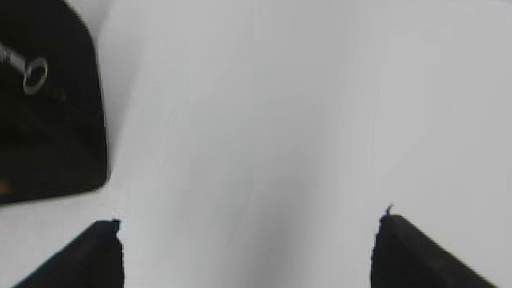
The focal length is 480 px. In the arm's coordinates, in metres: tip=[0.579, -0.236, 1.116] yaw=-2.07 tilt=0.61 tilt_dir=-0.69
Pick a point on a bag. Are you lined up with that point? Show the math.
Bag: at (37, 135)
Going straight down, the gripper lands at: (198, 244)
Gap right in the picture ≈ -0.127 m
Gap up in the picture ≈ 0.086 m
Picture right, in the arm's axes = (cos(yaw), sin(yaw)) = (cos(-2.07), sin(-2.07)) = (-0.479, -0.878)
Picture up, in the arm's axes = (-sin(yaw), cos(yaw)) = (0.878, -0.479)
Move = gap right × picture right + gap up × picture up = -0.127 × (-0.479, -0.878) + 0.086 × (0.878, -0.479) = (0.136, 0.070) m
Target = tip + move = (0.579, -0.236) + (0.136, 0.070) = (0.715, -0.166) m
Distance to move = √(0.136² + 0.070²) = 0.153 m
Lined up (within 0.02 m)? 0.153 ≥ 0.02, so no
